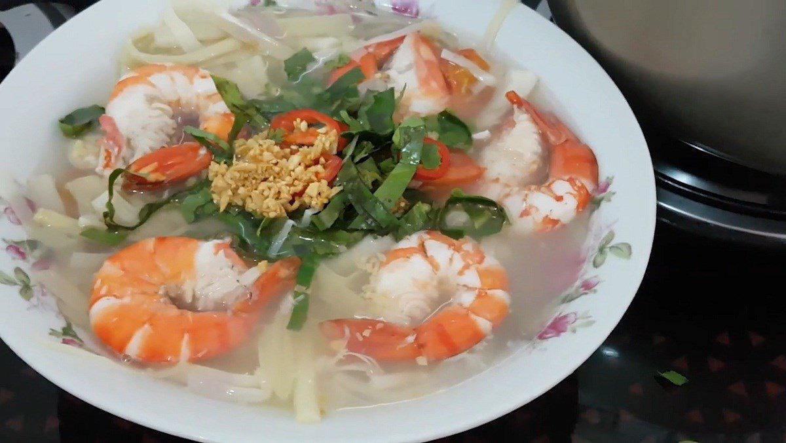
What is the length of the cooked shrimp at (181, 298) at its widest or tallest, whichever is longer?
Probably 0.062 m.
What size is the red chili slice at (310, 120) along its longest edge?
I'd guess 0.025 m.
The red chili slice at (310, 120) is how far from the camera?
0.319 m, roughly.
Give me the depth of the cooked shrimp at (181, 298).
It's about 0.282 m away.
